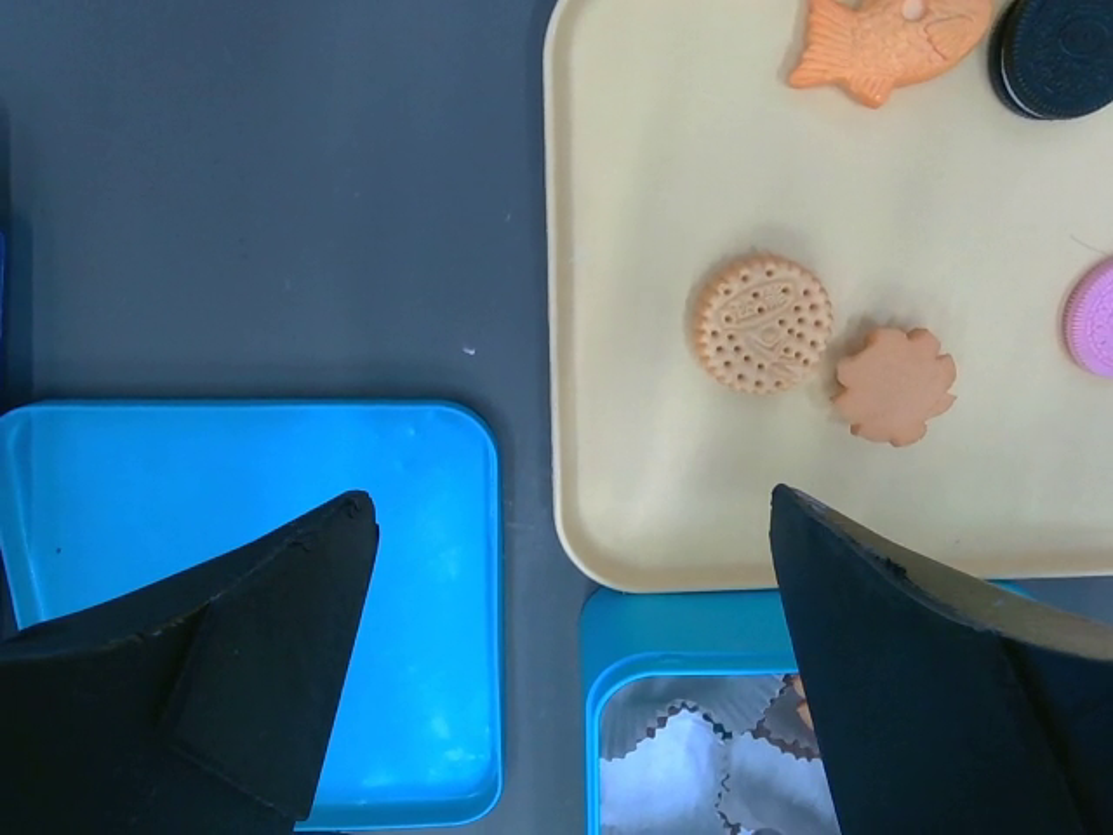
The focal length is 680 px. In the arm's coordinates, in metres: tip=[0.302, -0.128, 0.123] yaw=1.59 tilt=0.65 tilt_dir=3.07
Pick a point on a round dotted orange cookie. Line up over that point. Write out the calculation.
Round dotted orange cookie: pixel (762, 308)
Where the gripper would land: (554, 413)
Offset right in the image ≈ 0.073 m
Offset up in the image ≈ 0.037 m
Image right, in the arm's axes = (cos(yaw), sin(yaw)) = (cos(1.59), sin(1.59)) = (-0.019, 1.000)
Image up, in the arm's axes = (-sin(yaw), cos(yaw)) = (-1.000, -0.019)
Move = offset right × image right + offset up × image up = 0.073 × (-0.019, 1.000) + 0.037 × (-1.000, -0.019) = (-0.038, 0.072) m
Target = tip + move = (0.302, -0.128) + (-0.038, 0.072) = (0.264, -0.056) m
Length of the move = √((-0.038)² + 0.072²) = 0.081 m
Lined up to begin with (within 0.02 m)? 0.081 ≥ 0.02, so no
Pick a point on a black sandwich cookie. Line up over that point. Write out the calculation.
Black sandwich cookie: pixel (1049, 44)
Where the gripper would land: (554, 413)
Offset right in the image ≈ 0.161 m
Offset up in the image ≈ 0.120 m
Image right, in the arm's axes = (cos(yaw), sin(yaw)) = (cos(1.59), sin(1.59)) = (-0.019, 1.000)
Image up, in the arm's axes = (-sin(yaw), cos(yaw)) = (-1.000, -0.019)
Move = offset right × image right + offset up × image up = 0.161 × (-0.019, 1.000) + 0.120 × (-1.000, -0.019) = (-0.123, 0.159) m
Target = tip + move = (0.302, -0.128) + (-0.123, 0.159) = (0.179, 0.031) m
Length of the move = √((-0.123)² + 0.159²) = 0.201 m
Lined up to begin with (within 0.02 m)? 0.201 ≥ 0.02, so no
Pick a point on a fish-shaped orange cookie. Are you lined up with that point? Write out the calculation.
Fish-shaped orange cookie: pixel (875, 47)
Where the gripper would land: (554, 413)
Offset right in the image ≈ 0.103 m
Offset up in the image ≈ 0.118 m
Image right, in the arm's axes = (cos(yaw), sin(yaw)) = (cos(1.59), sin(1.59)) = (-0.019, 1.000)
Image up, in the arm's axes = (-sin(yaw), cos(yaw)) = (-1.000, -0.019)
Move = offset right × image right + offset up × image up = 0.103 × (-0.019, 1.000) + 0.118 × (-1.000, -0.019) = (-0.120, 0.101) m
Target = tip + move = (0.302, -0.128) + (-0.120, 0.101) = (0.182, -0.027) m
Length of the move = √((-0.120)² + 0.101²) = 0.157 m
Lined up (within 0.02 m)? 0.157 ≥ 0.02, so no
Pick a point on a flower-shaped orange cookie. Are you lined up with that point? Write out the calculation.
Flower-shaped orange cookie: pixel (898, 381)
Where the gripper would land: (554, 413)
Offset right in the image ≈ 0.123 m
Offset up in the image ≈ 0.011 m
Image right, in the arm's axes = (cos(yaw), sin(yaw)) = (cos(1.59), sin(1.59)) = (-0.019, 1.000)
Image up, in the arm's axes = (-sin(yaw), cos(yaw)) = (-1.000, -0.019)
Move = offset right × image right + offset up × image up = 0.123 × (-0.019, 1.000) + 0.011 × (-1.000, -0.019) = (-0.013, 0.123) m
Target = tip + move = (0.302, -0.128) + (-0.013, 0.123) = (0.289, -0.005) m
Length of the move = √((-0.013)² + 0.123²) = 0.124 m
Lined up (within 0.02 m)? 0.124 ≥ 0.02, so no
